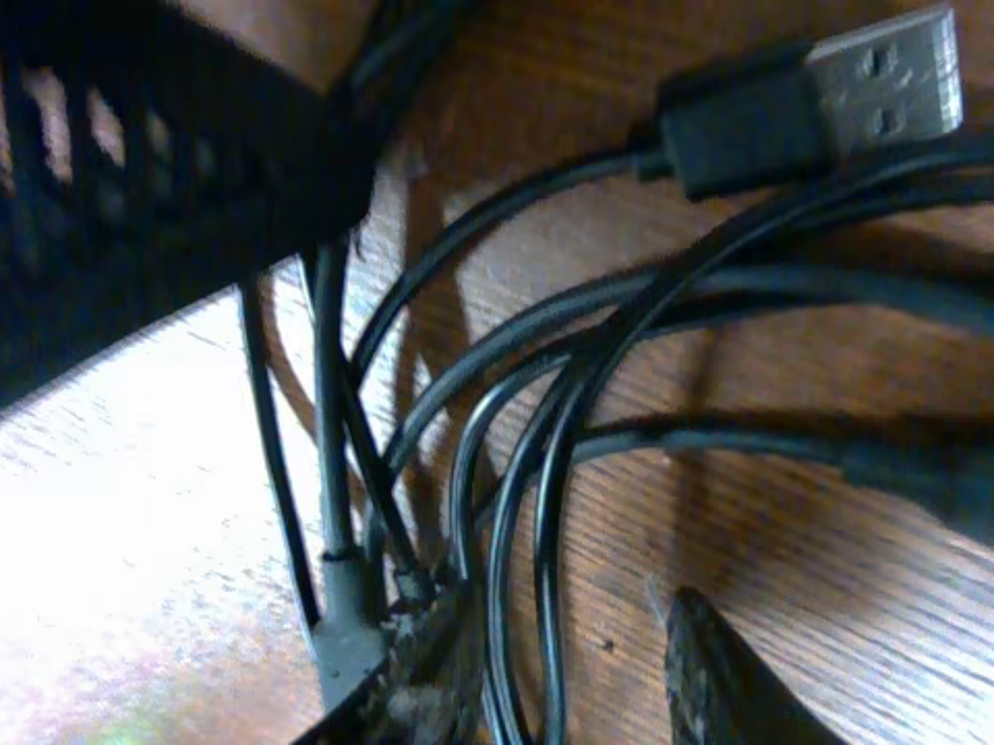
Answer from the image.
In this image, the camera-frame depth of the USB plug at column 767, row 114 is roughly 0.075 m.
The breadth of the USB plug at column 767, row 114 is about 0.014 m.
